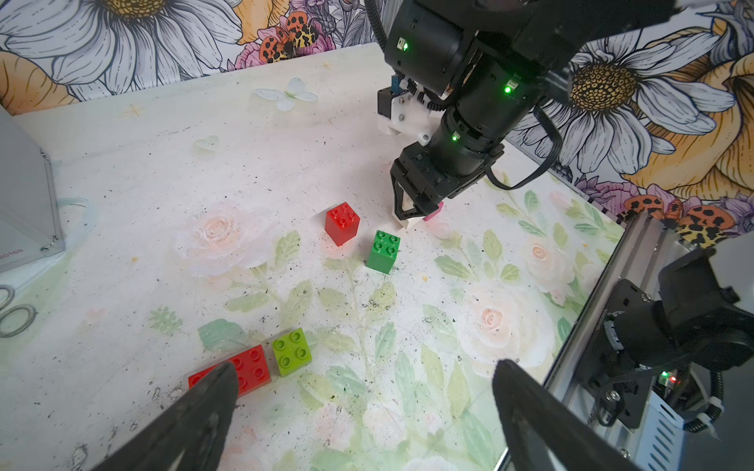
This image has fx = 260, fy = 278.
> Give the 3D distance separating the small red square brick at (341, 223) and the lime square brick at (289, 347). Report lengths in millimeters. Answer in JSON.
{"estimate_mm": 140}
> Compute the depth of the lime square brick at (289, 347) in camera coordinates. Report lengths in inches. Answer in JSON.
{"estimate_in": 10.1}
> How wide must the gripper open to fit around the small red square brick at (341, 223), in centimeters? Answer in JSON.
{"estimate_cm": 4.4}
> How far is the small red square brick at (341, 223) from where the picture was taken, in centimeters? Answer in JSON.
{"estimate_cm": 32.4}
